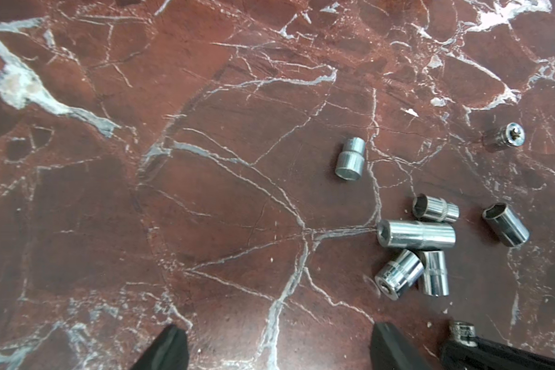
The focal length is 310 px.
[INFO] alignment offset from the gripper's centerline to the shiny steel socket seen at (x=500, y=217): Right by 155mm, down by 40mm.
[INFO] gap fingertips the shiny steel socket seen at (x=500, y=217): 196mm.
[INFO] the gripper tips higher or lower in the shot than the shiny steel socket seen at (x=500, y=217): Lower.
